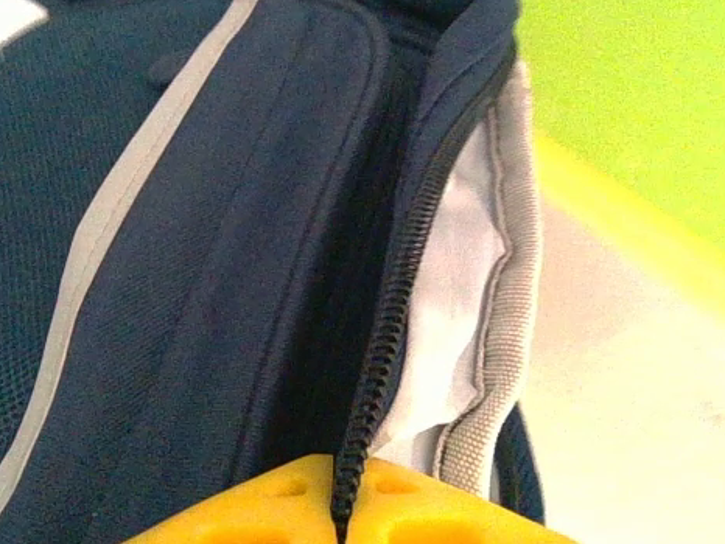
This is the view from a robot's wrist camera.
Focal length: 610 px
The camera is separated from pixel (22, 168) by 192 mm.
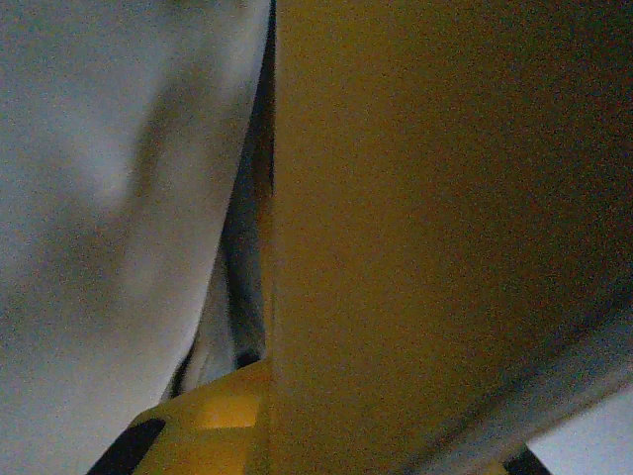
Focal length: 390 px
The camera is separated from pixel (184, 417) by 64 mm.
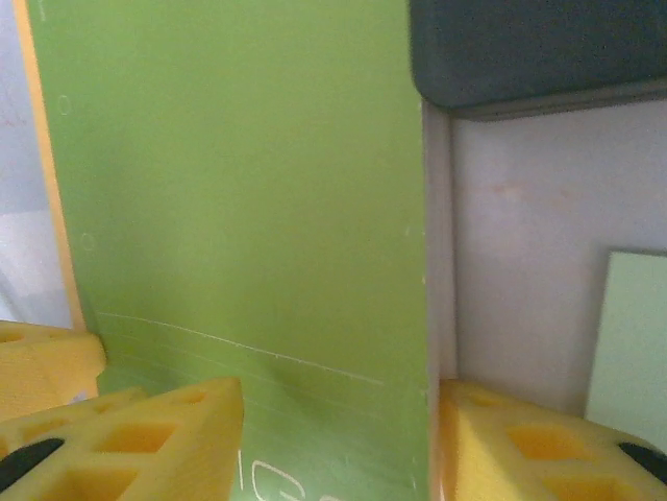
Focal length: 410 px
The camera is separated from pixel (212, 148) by 107 mm.
